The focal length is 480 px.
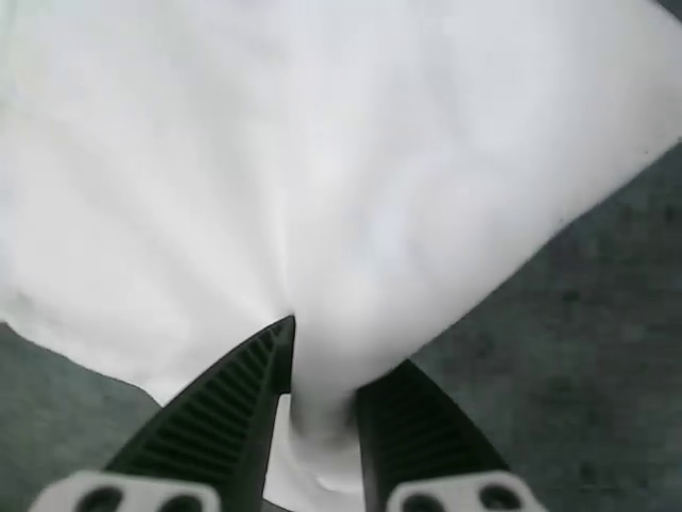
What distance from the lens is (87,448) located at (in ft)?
0.67

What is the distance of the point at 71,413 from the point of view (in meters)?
0.20

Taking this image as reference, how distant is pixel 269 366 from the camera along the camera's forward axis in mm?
109

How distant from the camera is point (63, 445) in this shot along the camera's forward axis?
20.4 centimetres

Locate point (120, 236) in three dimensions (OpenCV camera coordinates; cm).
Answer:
(-7.7, -0.7, 16.1)

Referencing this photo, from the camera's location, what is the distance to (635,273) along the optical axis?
0.16m

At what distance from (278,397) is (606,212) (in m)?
0.11

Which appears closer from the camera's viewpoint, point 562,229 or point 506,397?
point 562,229

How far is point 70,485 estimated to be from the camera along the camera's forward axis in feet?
0.24

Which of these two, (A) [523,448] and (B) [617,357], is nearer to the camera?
(B) [617,357]

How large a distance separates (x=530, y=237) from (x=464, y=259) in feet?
0.07

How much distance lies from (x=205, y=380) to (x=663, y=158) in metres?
0.14

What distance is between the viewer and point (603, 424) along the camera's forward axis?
188 mm

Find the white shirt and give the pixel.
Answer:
(320,160)

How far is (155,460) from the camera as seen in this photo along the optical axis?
8.1cm

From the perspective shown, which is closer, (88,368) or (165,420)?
(165,420)

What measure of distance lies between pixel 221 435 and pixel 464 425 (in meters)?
0.05

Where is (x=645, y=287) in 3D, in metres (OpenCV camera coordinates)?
(0.097, 0.010, 0.160)
